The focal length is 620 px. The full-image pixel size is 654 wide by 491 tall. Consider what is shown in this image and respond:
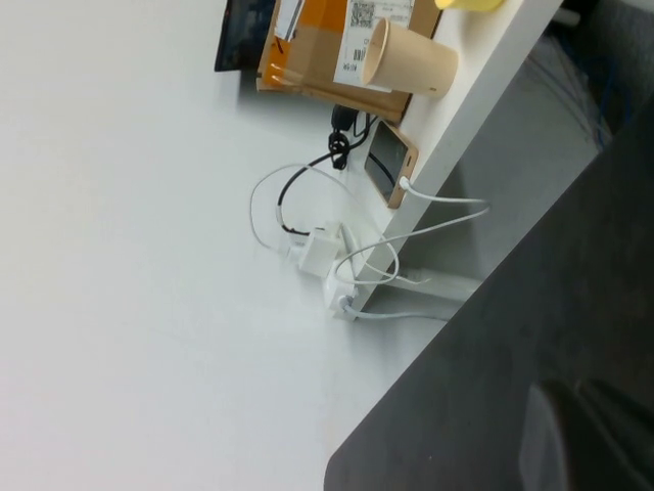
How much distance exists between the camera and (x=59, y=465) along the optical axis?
0.605 meters

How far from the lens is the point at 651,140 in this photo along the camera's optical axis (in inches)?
11.70

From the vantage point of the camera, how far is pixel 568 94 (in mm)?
1092

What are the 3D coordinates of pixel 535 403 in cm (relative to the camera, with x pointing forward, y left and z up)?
(10.9, -3.8, -2.6)

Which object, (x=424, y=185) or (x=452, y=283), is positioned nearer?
(x=424, y=185)

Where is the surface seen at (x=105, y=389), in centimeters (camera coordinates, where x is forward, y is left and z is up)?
(65.7, 22.5, -14.4)

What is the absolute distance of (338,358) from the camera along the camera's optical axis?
0.757 m

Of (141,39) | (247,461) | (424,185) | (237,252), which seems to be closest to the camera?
(424,185)

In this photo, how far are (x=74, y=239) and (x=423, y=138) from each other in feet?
1.422

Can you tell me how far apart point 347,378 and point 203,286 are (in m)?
0.208

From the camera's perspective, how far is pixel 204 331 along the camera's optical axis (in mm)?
724

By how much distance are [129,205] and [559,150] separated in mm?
677

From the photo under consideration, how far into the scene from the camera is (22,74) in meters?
0.841

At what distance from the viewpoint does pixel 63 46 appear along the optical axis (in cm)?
88.7

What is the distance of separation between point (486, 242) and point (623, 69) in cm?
40.2

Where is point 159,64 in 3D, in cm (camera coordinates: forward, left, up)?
(92.2, 23.5, 27.9)

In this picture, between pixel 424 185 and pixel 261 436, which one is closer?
pixel 424 185

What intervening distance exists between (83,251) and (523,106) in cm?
73.2

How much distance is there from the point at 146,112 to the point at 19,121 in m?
0.161

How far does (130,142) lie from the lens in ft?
2.731

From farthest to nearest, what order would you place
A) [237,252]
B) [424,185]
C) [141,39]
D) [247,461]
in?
[141,39]
[237,252]
[247,461]
[424,185]

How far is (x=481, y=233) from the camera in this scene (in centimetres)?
87.4
